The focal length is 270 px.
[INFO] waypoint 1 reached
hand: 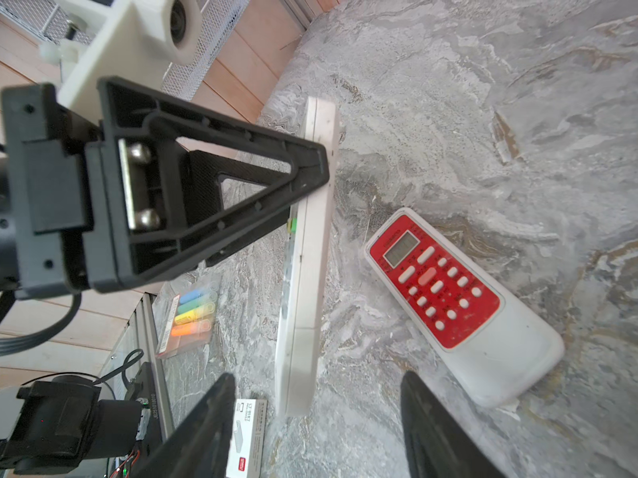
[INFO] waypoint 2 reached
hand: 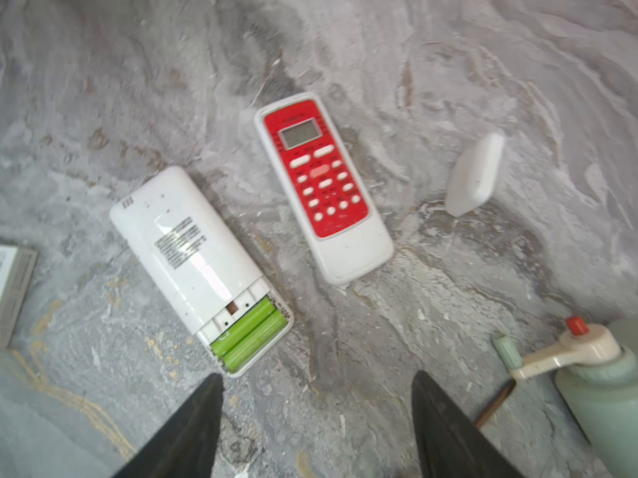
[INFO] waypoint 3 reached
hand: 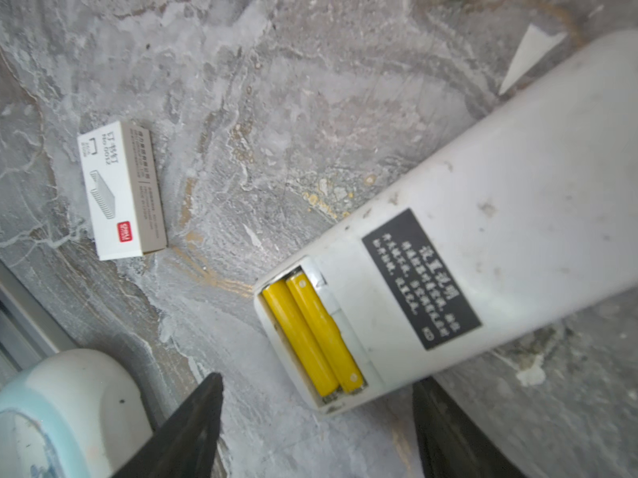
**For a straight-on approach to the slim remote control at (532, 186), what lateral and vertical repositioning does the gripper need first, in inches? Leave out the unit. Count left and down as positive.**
[-2.2, -2.6]

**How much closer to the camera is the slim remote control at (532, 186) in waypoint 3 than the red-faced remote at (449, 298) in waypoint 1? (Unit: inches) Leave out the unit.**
4.0

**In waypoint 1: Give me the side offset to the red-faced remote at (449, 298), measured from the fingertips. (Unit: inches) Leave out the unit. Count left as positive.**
-3.4

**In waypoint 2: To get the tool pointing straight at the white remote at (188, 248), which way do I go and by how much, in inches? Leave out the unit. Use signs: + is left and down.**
[+3.0, -0.2]

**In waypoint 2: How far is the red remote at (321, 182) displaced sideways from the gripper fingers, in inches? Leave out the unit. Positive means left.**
-0.2

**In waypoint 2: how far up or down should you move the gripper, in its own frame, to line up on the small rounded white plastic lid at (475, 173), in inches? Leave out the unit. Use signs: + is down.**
-1.5

